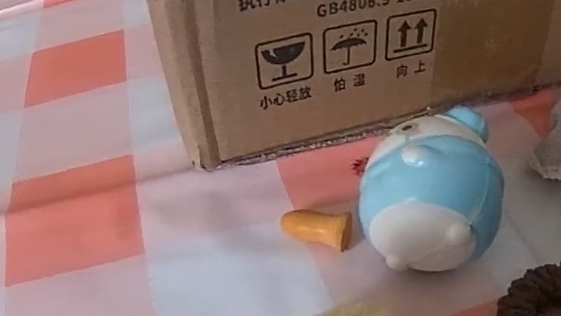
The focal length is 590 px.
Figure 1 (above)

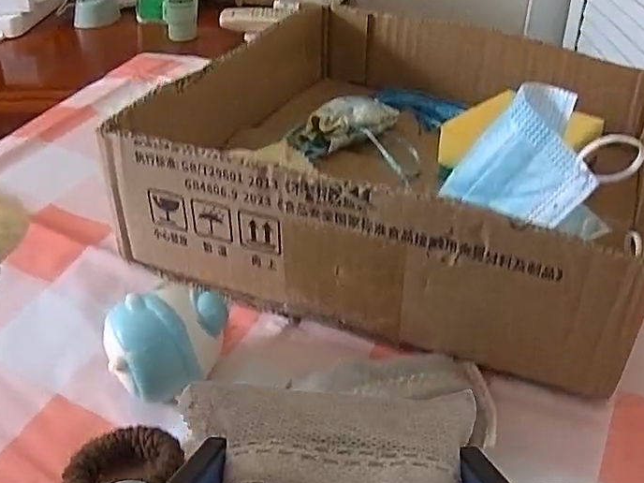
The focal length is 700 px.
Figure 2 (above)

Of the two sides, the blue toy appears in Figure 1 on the right.
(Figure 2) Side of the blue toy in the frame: left.
